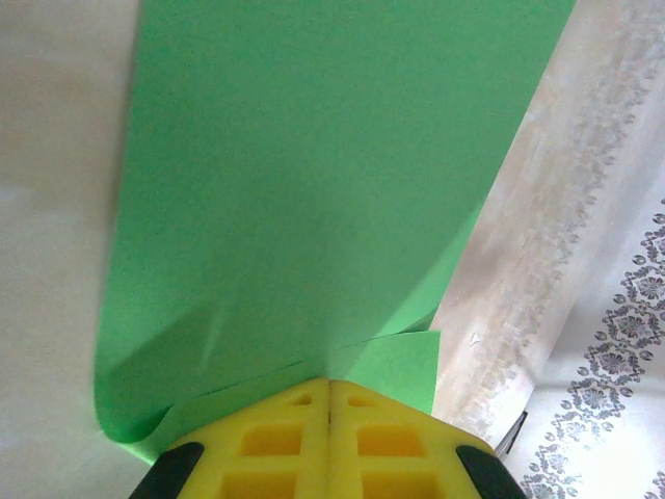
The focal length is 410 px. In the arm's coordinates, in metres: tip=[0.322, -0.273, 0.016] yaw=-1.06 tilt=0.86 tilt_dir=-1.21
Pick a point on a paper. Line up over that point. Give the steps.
Paper: pixel (312, 177)
Going straight down, the gripper lands at: (316, 393)
Gap right in the image ~ 0.000 m
Gap up in the image ~ 0.054 m
Image right, in the arm's axes = (cos(yaw), sin(yaw)) = (cos(-1.06), sin(-1.06)) = (0.489, -0.872)
Image up, in the arm's axes = (-sin(yaw), cos(yaw)) = (0.872, 0.489)
Move = gap right * image right + gap up * image up = 0.000 * (0.489, -0.872) + 0.054 * (0.872, 0.489) = (0.047, 0.026) m
Goal = tip + move = (0.322, -0.273) + (0.047, 0.026) = (0.369, -0.247) m
Length of the move = sqrt(0.047**2 + 0.026**2) = 0.054 m
Lined up already (within 0.02 m)? 0.054 >= 0.02, so no
